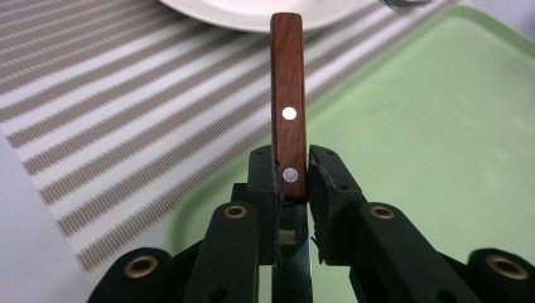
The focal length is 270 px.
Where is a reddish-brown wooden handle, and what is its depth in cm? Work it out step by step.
Pixel: (288, 133)
Edges: (271, 108), (304, 107)
Size in pixels = √((304 − 271)² + (108 − 107)²) = 33 px
Real size ≈ 1.2 cm
Distance = focal length × real size ÷ size in pixels = 270 × 1.2 ÷ 33 = 9.8 cm
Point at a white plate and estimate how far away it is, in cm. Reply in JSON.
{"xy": [246, 20], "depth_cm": 20.0}
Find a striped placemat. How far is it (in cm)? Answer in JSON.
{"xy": [136, 85], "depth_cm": 19.8}
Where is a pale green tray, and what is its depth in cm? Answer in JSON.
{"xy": [424, 123], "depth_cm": 21.6}
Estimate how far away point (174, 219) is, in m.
0.146
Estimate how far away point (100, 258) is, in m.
0.144
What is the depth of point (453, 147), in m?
0.208
